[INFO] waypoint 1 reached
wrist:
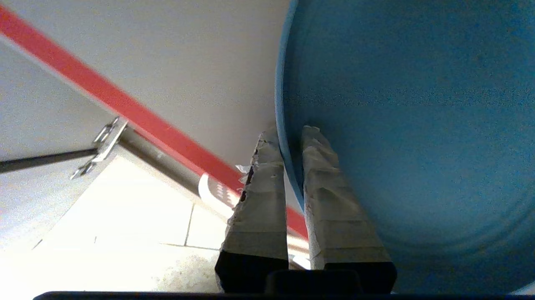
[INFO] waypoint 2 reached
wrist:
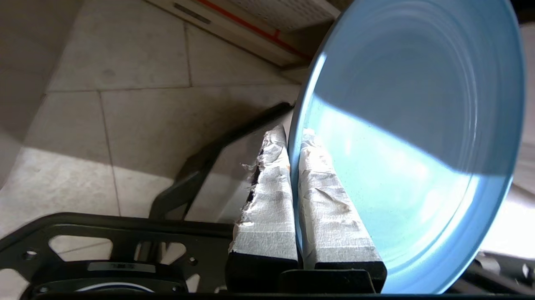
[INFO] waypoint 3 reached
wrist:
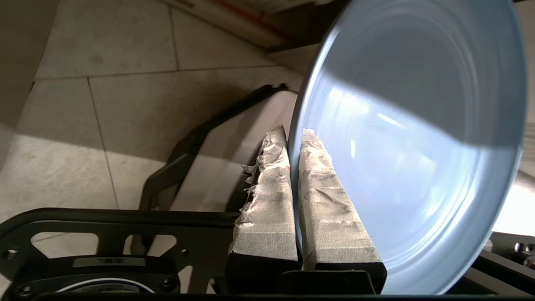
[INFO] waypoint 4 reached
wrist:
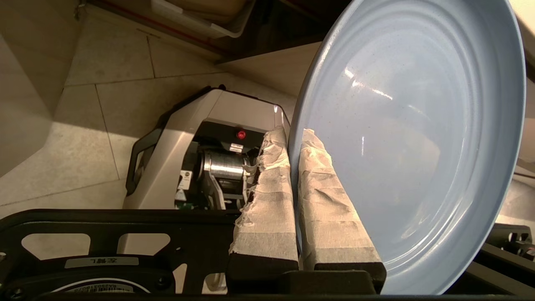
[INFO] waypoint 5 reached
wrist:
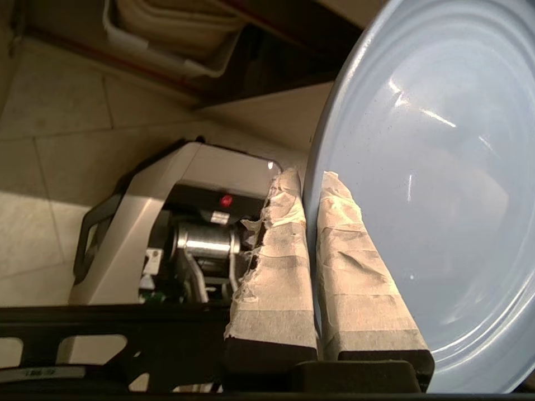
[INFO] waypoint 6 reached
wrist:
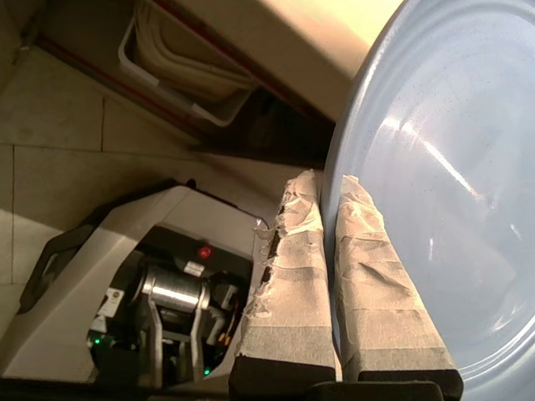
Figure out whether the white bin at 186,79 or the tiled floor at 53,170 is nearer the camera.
The white bin
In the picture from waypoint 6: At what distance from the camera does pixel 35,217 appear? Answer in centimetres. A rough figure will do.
96 cm
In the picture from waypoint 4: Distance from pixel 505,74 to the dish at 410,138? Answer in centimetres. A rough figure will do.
7 cm
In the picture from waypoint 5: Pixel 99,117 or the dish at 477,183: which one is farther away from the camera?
Pixel 99,117
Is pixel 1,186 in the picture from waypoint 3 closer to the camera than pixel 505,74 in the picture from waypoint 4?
No
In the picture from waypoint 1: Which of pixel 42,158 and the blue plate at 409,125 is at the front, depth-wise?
The blue plate at 409,125
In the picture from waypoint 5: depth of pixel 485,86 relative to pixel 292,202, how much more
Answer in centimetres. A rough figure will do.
5 cm
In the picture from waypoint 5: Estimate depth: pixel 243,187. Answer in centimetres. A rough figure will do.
89 cm
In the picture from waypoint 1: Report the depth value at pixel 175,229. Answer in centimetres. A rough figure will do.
60 cm
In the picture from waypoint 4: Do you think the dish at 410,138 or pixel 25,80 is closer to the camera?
The dish at 410,138
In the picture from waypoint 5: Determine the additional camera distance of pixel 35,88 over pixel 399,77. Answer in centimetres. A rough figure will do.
73 cm
